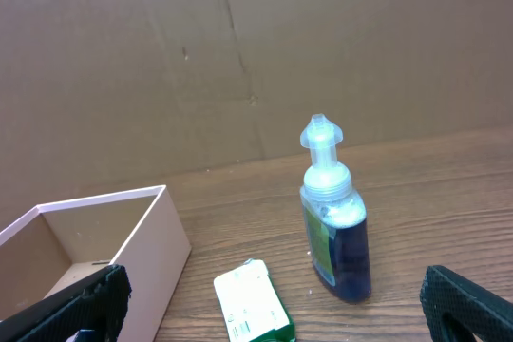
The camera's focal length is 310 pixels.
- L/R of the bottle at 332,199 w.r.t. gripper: right
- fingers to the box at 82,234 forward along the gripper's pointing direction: 26.9 centimetres
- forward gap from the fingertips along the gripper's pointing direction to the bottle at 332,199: 15.9 centimetres
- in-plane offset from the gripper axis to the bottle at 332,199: 5.2 centimetres to the right and 6.3 centimetres down
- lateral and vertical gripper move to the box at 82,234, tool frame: 25.9 centimetres to the left and 18.1 centimetres down
